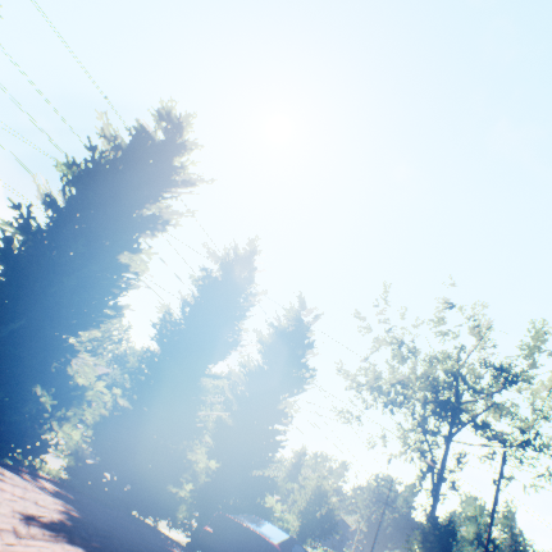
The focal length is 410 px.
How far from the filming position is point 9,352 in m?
8.93

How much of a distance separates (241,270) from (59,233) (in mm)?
7085

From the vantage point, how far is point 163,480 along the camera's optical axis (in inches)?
468

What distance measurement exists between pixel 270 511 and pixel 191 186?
1387 cm

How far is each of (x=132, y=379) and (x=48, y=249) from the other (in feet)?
17.7

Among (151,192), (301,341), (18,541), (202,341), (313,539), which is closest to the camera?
(18,541)

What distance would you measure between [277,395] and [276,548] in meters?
9.74

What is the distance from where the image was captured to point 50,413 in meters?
9.42

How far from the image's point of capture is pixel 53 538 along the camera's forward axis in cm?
426

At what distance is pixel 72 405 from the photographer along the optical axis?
878 cm

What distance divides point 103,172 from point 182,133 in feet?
9.91

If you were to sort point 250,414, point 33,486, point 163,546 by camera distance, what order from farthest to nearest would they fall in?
point 250,414 → point 163,546 → point 33,486

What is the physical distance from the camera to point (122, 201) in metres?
10.2

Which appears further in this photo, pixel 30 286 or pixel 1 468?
pixel 30 286

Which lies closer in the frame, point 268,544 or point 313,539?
point 268,544

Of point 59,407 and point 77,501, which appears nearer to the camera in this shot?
point 77,501

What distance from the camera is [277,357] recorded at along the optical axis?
18439 millimetres

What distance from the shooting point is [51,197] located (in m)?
10.2

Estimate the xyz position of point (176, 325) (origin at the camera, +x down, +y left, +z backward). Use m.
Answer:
(1.76, 3.49, -13.94)

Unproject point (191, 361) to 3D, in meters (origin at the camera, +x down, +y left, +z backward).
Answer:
(2.97, 2.92, -13.70)

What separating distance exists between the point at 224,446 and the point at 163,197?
11286 millimetres

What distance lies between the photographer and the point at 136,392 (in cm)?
1271

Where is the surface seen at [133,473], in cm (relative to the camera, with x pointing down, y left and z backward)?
(579, 418, -1138)
